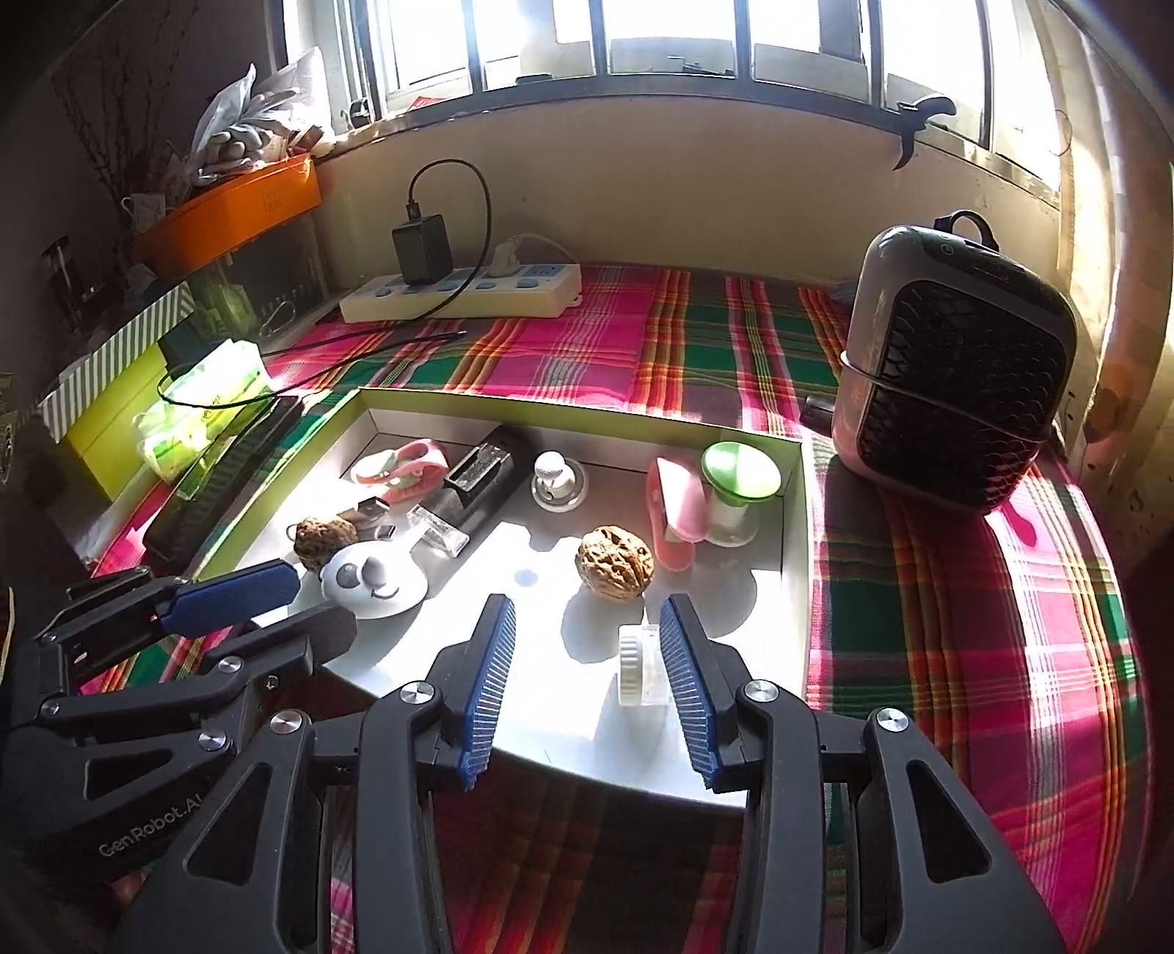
| the small heater depth from viewpoint | 132mm |
| true width of the brown wrinkled walnut near (613,561) | 29mm |
| Distance (the small heater near (960,352), the brown wrinkled walnut near (613,561)) | 170mm |
| estimated depth of the brown wrinkled walnut near (613,561) | 161mm |
